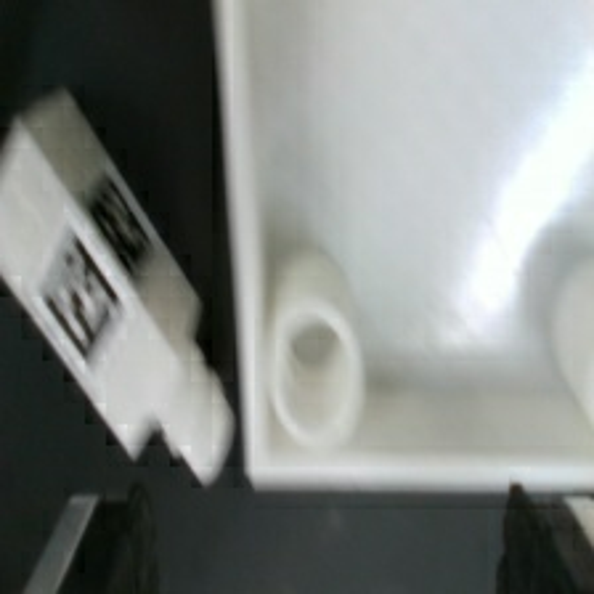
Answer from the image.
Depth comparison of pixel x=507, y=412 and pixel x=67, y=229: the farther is pixel x=507, y=412.
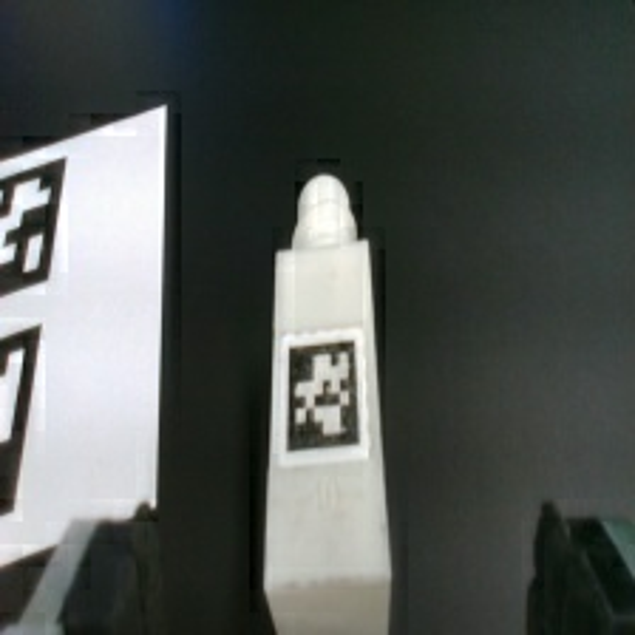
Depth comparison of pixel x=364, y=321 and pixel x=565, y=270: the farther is pixel x=565, y=270.
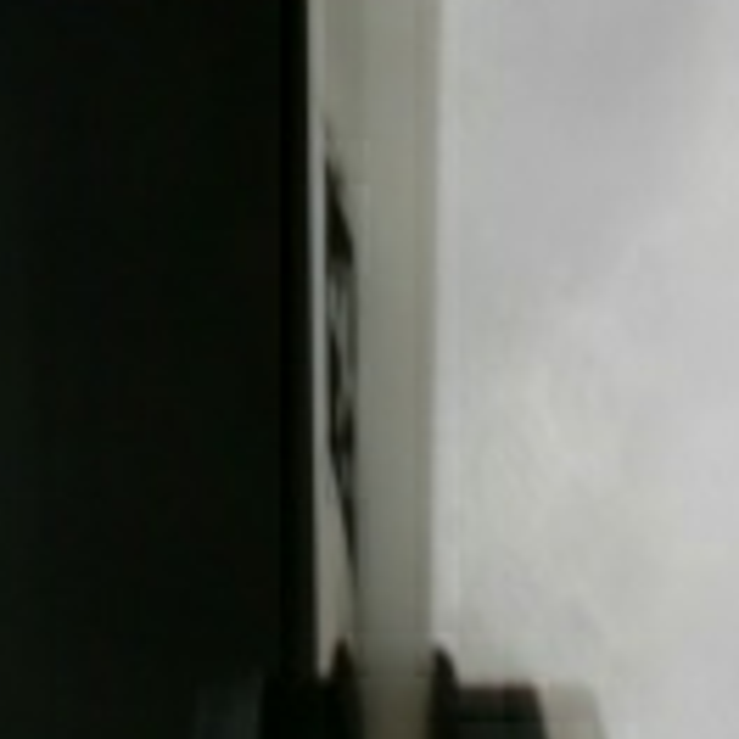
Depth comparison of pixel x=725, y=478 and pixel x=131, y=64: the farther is pixel x=725, y=478.
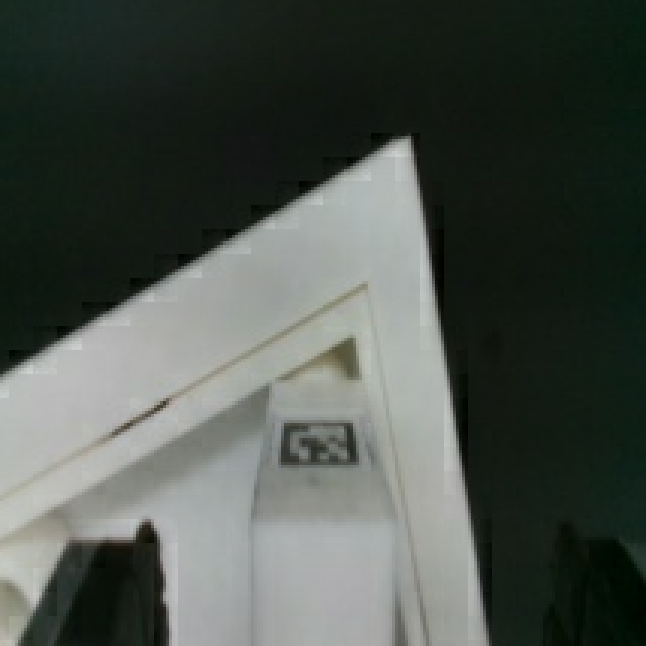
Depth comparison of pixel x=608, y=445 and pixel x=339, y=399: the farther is pixel x=608, y=445.
